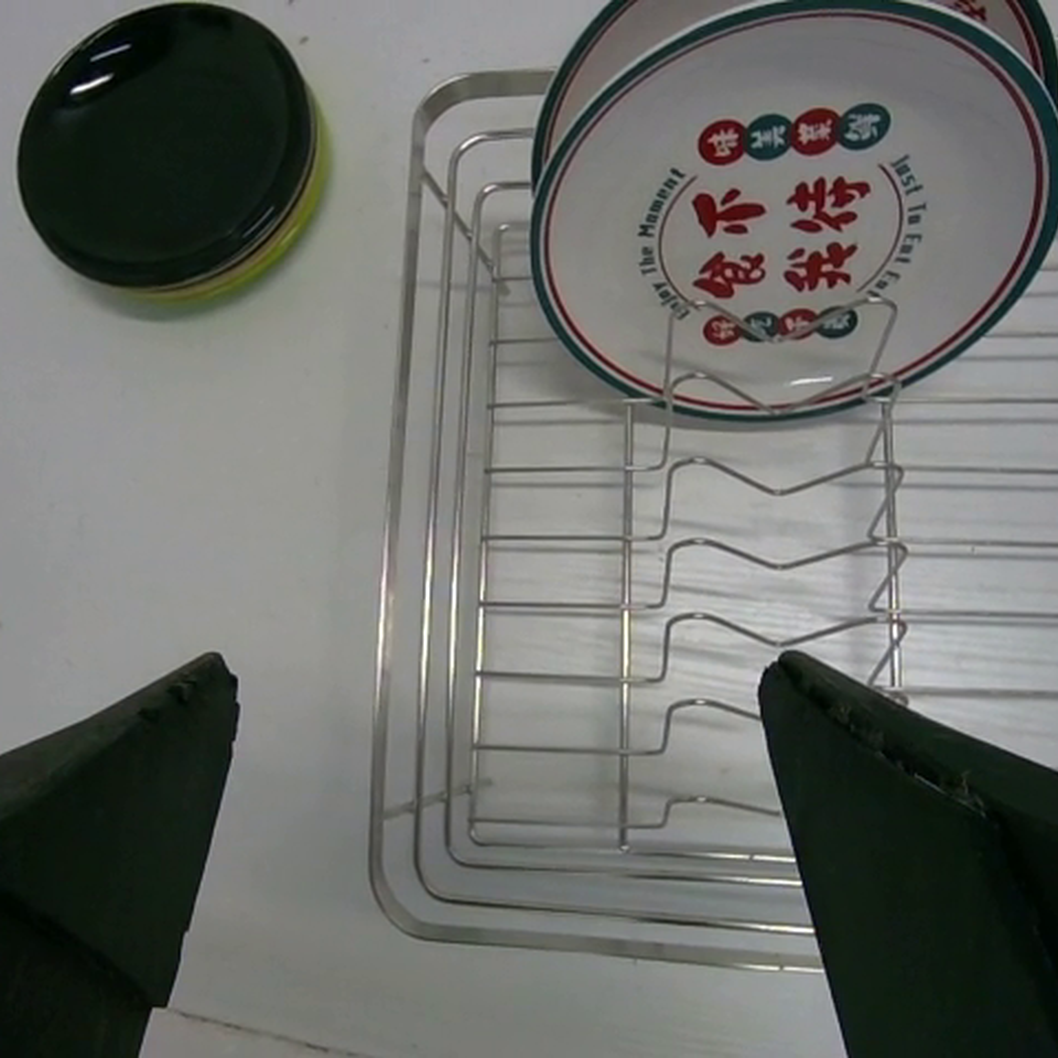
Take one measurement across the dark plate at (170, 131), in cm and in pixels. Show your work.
Real size ≈ 15.0 cm
Opposite edges: (37, 231), (292, 61)
Size in the image = √((292 − 37)² + (231 − 61)²) = 306 px
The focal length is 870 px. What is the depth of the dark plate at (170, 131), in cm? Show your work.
Depth = focal length × real size ÷ size in the image = 870 × 15.0 ÷ 306 = 42.6 cm
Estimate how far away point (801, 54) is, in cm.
25.0
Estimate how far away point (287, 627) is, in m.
0.404
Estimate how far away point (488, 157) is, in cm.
42.8
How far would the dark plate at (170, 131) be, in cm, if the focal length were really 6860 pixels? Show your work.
Depth = focal length × real size ÷ size in the image = 6860 × 15.0 ÷ 306 = 336.3 cm
